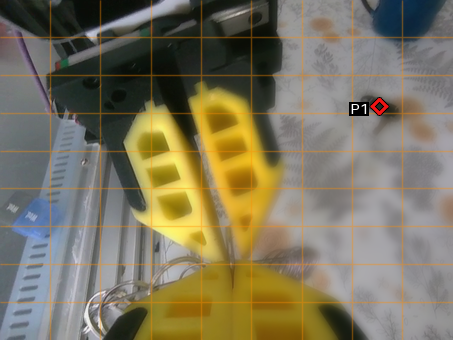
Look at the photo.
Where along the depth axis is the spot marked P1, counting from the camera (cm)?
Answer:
35.5
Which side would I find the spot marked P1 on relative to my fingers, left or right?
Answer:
right
